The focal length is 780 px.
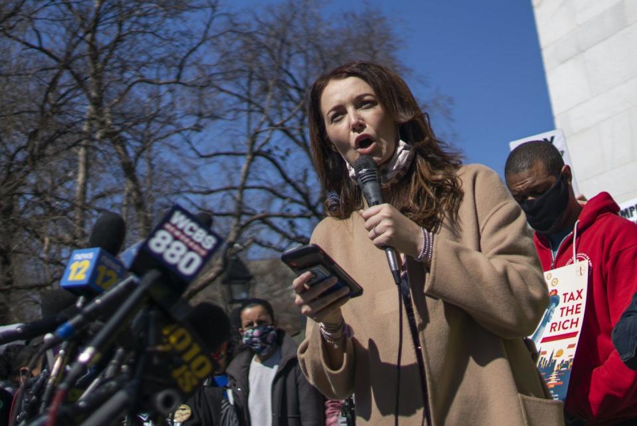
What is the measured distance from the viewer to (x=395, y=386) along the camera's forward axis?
7.97 ft

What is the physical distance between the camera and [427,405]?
2.37 metres

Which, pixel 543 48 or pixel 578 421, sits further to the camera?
pixel 543 48

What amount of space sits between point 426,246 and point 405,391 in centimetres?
46

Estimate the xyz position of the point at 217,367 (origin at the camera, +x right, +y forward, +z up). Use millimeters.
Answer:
(-216, 1671, -330)

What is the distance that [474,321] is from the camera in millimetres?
2469

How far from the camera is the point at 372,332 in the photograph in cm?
253

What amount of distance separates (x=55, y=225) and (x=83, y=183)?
25.4 inches

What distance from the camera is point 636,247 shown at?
10.3ft

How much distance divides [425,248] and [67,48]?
8.87 m

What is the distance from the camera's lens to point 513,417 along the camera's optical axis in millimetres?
2262

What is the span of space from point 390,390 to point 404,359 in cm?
11

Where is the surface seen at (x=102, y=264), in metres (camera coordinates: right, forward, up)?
(-0.56, 2.04, -0.13)

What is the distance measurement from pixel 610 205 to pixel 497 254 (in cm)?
119

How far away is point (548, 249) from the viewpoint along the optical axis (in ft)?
11.8

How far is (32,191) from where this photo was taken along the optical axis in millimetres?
9406

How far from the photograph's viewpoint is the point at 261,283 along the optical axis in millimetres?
27922

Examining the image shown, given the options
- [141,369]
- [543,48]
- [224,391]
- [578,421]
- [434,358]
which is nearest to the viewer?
[141,369]

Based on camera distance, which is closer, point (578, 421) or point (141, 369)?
point (141, 369)

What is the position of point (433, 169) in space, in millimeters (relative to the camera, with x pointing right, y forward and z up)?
(392, 2666, 147)

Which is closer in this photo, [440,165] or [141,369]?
[141,369]

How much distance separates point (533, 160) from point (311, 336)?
1520 millimetres

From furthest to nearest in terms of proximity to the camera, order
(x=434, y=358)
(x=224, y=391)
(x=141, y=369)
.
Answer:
(x=224, y=391), (x=434, y=358), (x=141, y=369)
